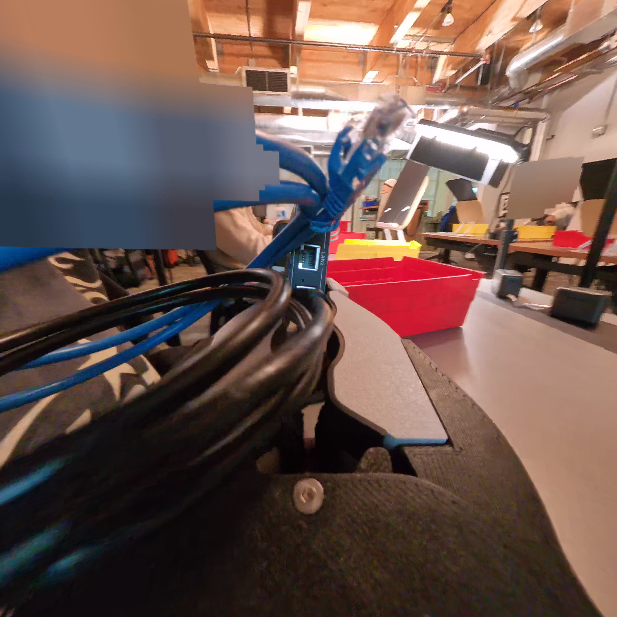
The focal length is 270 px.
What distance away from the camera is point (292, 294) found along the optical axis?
0.376 ft

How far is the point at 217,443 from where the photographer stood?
0.201ft

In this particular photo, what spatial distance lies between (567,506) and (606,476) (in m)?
0.058

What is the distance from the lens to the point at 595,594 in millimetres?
146

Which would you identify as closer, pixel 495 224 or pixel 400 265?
pixel 400 265

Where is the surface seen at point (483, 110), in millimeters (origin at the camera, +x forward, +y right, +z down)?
(4238, 2750, -3088)

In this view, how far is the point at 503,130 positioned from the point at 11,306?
6.868 metres

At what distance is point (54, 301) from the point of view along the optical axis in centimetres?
19.8

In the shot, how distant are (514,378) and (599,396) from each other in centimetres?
8.0

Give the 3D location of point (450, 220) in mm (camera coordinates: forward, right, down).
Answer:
(4098, 2162, -1321)

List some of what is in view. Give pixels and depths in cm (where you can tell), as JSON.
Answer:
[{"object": "black ethernet cord", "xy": [230, 337]}, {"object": "blue ethernet cord", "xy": [348, 174]}, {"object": "red bin", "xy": [403, 295], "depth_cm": 40.8}]

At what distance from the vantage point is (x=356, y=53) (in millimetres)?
4324

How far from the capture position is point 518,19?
121.33 inches

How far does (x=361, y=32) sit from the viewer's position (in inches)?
153.30

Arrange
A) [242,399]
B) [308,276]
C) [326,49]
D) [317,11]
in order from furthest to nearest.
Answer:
[326,49] > [317,11] > [308,276] > [242,399]

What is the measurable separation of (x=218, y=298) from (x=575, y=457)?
324 millimetres

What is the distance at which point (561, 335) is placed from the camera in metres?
0.466

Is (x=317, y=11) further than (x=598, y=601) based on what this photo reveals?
Yes
